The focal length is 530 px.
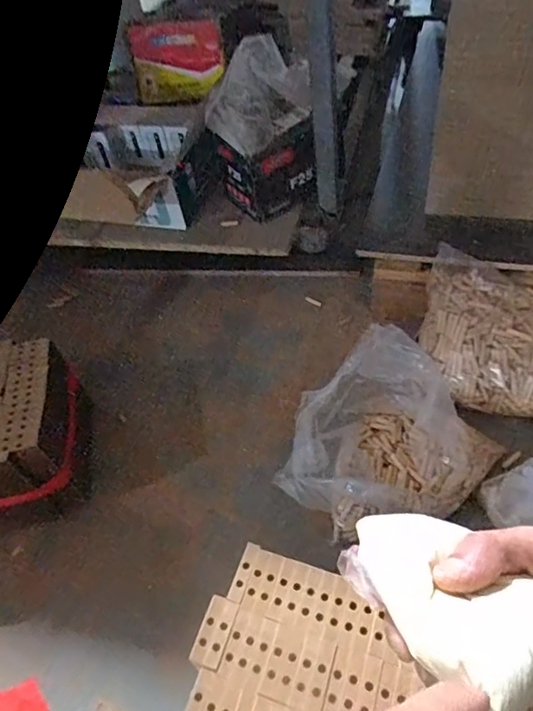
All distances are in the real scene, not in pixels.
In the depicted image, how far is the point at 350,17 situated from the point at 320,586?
4.571ft

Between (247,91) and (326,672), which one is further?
(247,91)

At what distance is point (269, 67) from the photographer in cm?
85.0

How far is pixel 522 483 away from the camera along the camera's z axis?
30.56 inches

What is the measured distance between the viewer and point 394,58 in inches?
60.39

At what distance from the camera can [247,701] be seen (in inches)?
19.63

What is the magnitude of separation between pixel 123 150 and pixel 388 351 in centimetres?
75.3

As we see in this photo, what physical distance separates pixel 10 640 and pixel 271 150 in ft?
2.88

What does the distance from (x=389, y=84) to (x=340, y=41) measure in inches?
8.29

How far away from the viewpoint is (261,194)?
3.311 feet

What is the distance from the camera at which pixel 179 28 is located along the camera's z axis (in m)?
1.23

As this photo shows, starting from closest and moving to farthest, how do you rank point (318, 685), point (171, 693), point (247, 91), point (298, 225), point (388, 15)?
point (318, 685) < point (171, 693) < point (247, 91) < point (298, 225) < point (388, 15)

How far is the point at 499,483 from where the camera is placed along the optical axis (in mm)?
790

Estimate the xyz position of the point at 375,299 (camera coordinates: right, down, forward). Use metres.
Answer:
(0.212, -0.108, 1.017)

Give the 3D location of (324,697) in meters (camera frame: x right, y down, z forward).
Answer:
(0.054, 0.321, 0.493)

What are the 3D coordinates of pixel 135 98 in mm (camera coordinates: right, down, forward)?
(-321, -630, 1287)

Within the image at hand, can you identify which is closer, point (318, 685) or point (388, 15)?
point (318, 685)

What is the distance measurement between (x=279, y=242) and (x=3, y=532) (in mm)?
721

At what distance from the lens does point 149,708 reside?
2.204ft

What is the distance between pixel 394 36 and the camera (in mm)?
1488

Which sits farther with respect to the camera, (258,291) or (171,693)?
(258,291)

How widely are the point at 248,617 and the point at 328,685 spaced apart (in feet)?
0.33

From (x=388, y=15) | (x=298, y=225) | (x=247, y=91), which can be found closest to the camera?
(x=247, y=91)
